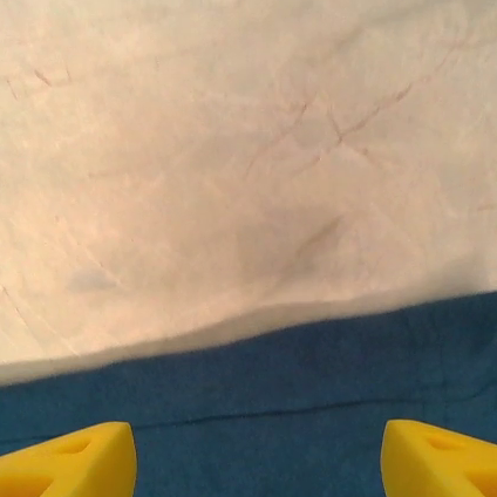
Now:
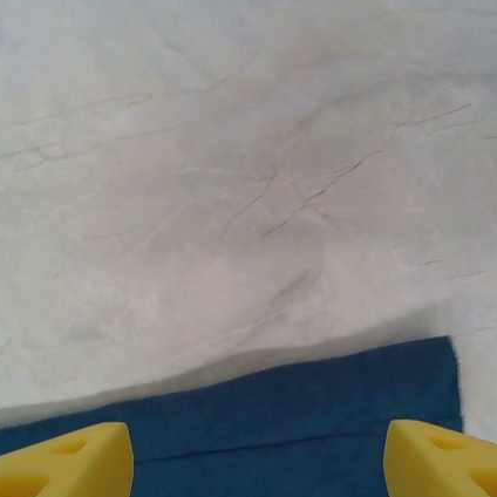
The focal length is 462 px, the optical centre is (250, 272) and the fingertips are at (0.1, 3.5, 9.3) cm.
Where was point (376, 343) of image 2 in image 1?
[419, 299]
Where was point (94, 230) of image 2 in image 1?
[100, 166]
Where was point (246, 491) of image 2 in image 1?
[268, 462]
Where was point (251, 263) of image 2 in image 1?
[277, 205]
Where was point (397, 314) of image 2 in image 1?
[445, 266]
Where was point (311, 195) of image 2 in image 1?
[348, 128]
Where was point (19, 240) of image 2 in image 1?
[16, 177]
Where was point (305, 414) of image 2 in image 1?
[336, 377]
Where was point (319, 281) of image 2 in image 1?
[355, 228]
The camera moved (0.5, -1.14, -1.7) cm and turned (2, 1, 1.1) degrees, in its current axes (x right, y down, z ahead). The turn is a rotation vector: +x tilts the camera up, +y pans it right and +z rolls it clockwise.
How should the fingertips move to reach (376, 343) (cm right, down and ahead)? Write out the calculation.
In image 1: (419, 299)
Lens distortion: small
Corrected for the turn = (419, 299) rotated by (-2, -1, -1.1) degrees = (411, 312)
Shift in x = 411 - 376 = 35 px
Pixels from centre = 411 - 250 = 161 px
Depth = (focal length × move right - pixels from centre × move ahead) / shift = (462 × 0.5 - 161 × (-1.7)) / 35 = (231 - (-273.7)) / 35 = 504.7 / 35 = 14.4 cm
Right of the camera = (x - centre x) × depth / focal length = (376 - 250) × 14.4 / 462 = 3.9 cm
Down from the camera = (y - centre y) × depth / focal length = (343 - 272) × 14.4 / 462 = 2.2 cm
Offset = (right, down, depth) - fingertips = (3.9, 2.2, 14.4) - (0.1, 3.5, 9.3) = (3.8, -1.3, 5.1) cm
Is that point where the fingertips would close? no
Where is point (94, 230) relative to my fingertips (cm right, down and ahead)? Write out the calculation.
In image 1: (100, 166)
Lens distortion: small
Corrected for the turn = (100, 166) rotated by (-2, -1, -1.1) degrees = (90, 185)
Shift in y = 185 - 230 = -45 px
Pixels from centre = 185 - 272 = -87 px
Depth = (focal length × move down - pixels from centre × move ahead) / shift = (462 × (-1.14) - (-87) × (-1.7)) / (-45) = (-526.68 - 147.9) / (-45) = -674.58 / (-45) = 15.0 cm
Right of the camera = (x - centre x) × depth / focal length = (94 - 250) × 15.0 / 462 = -5.1 cm
Down from the camera = (y - centre y) × depth / focal length = (230 - 272) × 15.0 / 462 = -1.4 cm
Offset = (right, down, depth) - fingertips = (-5.1, -1.4, 15.0) - (0.1, 3.5, 9.3) = (-5.2, -4.9, 5.7) cm
Is that point where the fingertips would close? no
